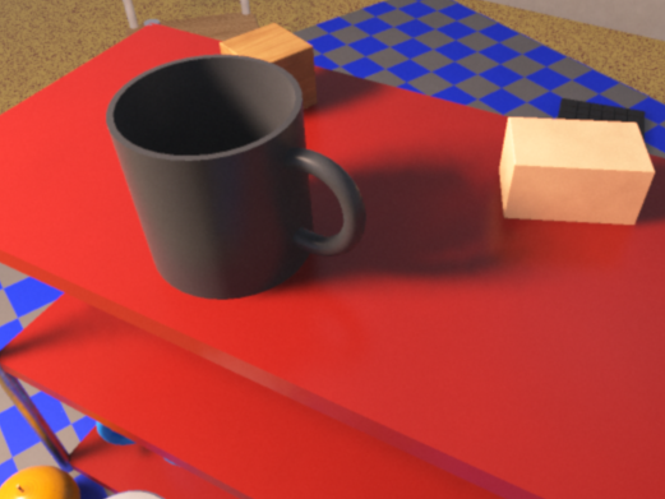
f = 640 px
distance from camera to the block seen at (573, 170)? I need it in cm. Round it. Its depth is about 32 centimetres.
Order the mug seen at (230, 195) and the surface at (74, 451) by distance to the camera: which is closest? The mug seen at (230, 195) is in front.
What's the additional depth of the surface at (151, 476) compared with the surface at (264, 253)? I need it in cm. Round it. by 30 centimetres
